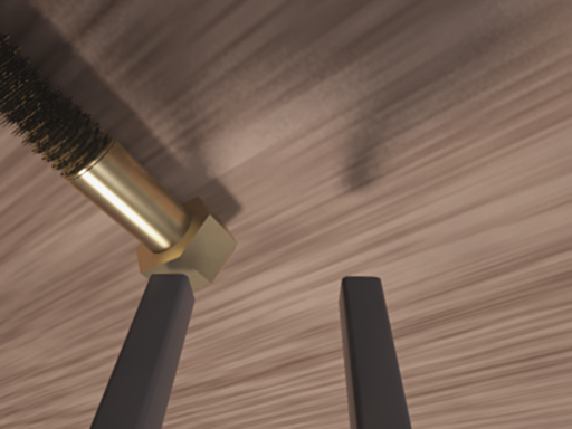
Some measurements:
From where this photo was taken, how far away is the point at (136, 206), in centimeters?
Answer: ~11.6 centimeters
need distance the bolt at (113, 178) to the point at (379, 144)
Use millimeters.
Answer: ~86 millimeters
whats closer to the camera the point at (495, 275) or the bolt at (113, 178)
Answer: the bolt at (113, 178)
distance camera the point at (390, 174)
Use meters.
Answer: ~0.134 meters
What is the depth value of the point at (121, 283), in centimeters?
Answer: ~18.2 centimeters
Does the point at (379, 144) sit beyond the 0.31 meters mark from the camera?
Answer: no
